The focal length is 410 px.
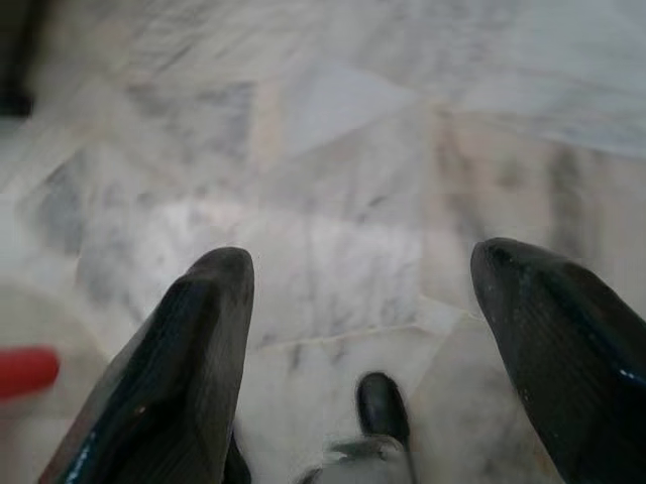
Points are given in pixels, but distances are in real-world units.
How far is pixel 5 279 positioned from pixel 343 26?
86.8cm

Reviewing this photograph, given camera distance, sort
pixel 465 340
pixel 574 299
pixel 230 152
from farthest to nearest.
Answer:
pixel 230 152, pixel 465 340, pixel 574 299

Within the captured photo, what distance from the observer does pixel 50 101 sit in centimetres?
87.9

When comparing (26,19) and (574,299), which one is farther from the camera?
(26,19)

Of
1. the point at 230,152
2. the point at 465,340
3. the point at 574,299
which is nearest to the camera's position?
the point at 574,299

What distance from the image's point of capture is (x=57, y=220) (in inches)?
32.89

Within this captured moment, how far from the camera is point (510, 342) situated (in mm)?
83

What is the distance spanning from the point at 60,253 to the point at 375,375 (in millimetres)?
665

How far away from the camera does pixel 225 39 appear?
848 mm

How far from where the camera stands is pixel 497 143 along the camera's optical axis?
76.9 centimetres

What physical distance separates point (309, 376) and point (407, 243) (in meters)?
0.28

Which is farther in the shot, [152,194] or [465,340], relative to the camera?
[152,194]

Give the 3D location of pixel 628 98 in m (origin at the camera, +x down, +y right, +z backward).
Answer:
(-0.284, 0.620, -0.831)

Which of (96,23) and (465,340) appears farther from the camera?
(96,23)

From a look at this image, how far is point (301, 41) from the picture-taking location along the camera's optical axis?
0.83m

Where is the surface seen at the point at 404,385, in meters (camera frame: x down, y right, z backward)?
(0.237, 0.129, -0.653)

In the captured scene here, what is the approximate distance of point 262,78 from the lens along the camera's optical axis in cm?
82.7

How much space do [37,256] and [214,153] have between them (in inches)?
16.63

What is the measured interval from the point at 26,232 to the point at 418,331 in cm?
80.8

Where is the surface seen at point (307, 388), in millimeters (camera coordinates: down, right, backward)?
(252, -27, -679)

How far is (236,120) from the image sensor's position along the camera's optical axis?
2.673 ft

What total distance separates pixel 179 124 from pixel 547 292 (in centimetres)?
86.2

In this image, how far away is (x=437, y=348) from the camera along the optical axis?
2.145ft
